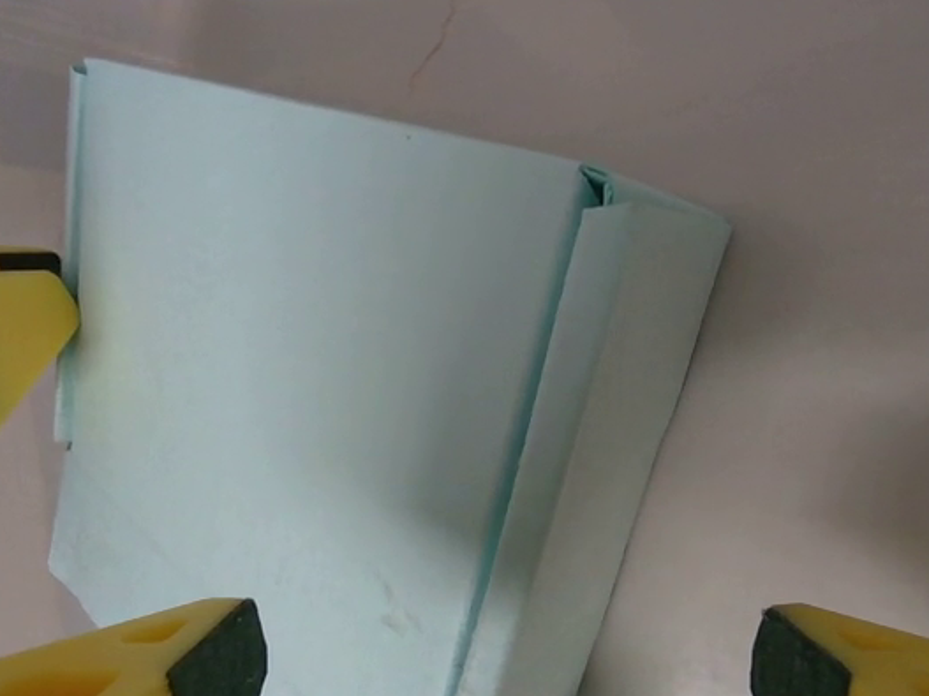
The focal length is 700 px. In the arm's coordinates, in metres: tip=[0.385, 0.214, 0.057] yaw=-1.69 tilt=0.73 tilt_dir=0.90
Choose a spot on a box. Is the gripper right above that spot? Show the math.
Box: at (293, 406)
Where the gripper would land: (545, 611)
Error right in the image ≈ -0.049 m
Error up in the image ≈ 0.026 m
Image right, in the arm's axes = (cos(yaw), sin(yaw)) = (cos(-1.69), sin(-1.69)) = (-0.119, -0.993)
Image up, in the arm's axes = (-sin(yaw), cos(yaw)) = (0.993, -0.119)
Move = error right × image right + error up × image up = -0.049 × (-0.119, -0.993) + 0.026 × (0.993, -0.119) = (0.032, 0.046) m
Target = tip + move = (0.385, 0.214) + (0.032, 0.046) = (0.417, 0.260) m
Length of the move = √(0.032² + 0.046²) = 0.056 m
Lined up (within 0.02 m)? 0.056 ≥ 0.02, so no
